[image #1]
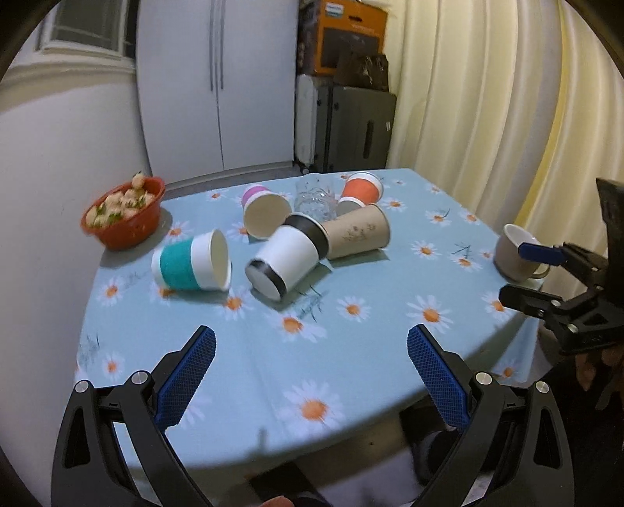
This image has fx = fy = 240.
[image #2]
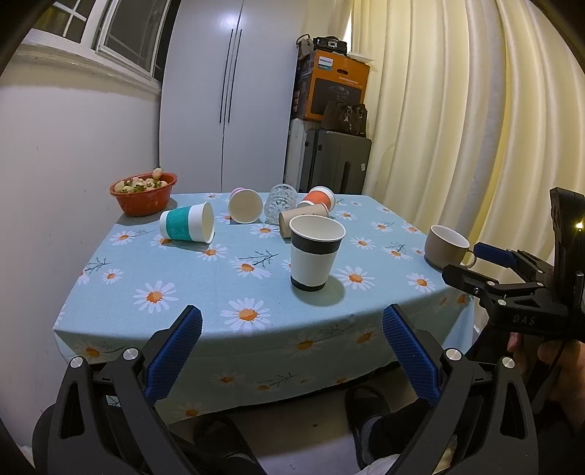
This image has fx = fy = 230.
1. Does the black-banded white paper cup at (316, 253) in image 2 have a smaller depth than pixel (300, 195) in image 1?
yes
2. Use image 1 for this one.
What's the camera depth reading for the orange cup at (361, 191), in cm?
39.1 centimetres
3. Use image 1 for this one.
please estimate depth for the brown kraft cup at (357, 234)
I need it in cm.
31.8 centimetres
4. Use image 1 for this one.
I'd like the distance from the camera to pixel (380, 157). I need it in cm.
129.0 centimetres
